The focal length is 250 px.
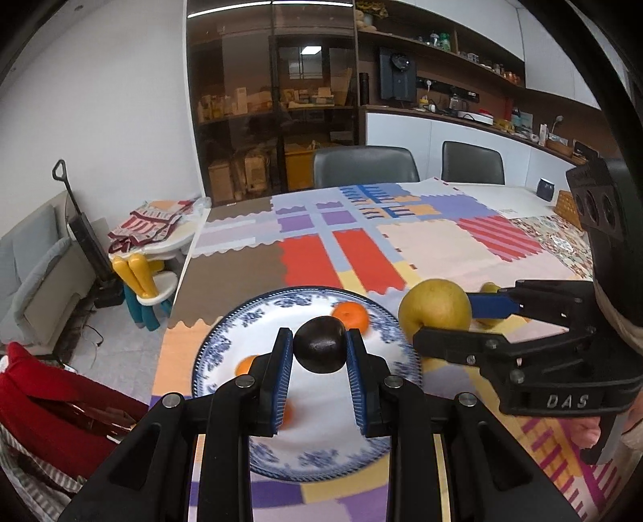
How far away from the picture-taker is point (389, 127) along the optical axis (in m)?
1.04

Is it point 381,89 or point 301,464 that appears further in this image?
point 381,89

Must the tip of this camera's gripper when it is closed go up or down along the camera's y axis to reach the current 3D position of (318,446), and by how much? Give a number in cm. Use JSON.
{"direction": "down", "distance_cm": 10.0}

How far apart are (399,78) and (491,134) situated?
0.70m

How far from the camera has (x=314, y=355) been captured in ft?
0.36

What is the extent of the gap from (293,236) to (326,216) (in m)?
0.10

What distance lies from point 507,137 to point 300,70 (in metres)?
1.45

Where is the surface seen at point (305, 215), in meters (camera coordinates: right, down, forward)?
(-0.028, -0.121, 0.509)

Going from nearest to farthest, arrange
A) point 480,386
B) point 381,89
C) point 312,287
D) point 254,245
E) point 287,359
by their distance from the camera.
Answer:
point 287,359
point 480,386
point 312,287
point 254,245
point 381,89

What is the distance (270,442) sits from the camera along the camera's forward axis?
0.524 ft

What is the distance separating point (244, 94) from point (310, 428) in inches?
52.21

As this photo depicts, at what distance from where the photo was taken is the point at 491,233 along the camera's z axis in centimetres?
43.4

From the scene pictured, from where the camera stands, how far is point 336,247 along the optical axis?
0.40m

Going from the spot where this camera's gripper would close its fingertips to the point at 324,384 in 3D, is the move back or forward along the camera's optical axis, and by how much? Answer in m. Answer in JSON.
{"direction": "forward", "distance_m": 0.077}

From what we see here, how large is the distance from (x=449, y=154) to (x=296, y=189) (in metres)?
0.77

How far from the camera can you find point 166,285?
1.11m

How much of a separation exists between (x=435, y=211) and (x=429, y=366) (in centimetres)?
41.3

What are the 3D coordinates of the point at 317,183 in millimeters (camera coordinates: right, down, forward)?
(-3, -261, 684)

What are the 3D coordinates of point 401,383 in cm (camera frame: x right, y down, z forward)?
(2.8, 3.7, 7.5)

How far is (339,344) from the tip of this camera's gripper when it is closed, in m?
0.02

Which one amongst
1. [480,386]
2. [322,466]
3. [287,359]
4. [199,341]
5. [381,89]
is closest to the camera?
[287,359]

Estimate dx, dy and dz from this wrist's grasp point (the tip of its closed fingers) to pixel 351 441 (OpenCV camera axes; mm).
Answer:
(26, 96, 29)

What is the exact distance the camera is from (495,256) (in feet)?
1.20

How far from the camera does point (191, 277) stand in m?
0.35

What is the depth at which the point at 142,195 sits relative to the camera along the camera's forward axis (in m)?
1.27

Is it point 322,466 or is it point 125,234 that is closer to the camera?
point 322,466

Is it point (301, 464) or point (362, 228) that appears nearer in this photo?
point (301, 464)
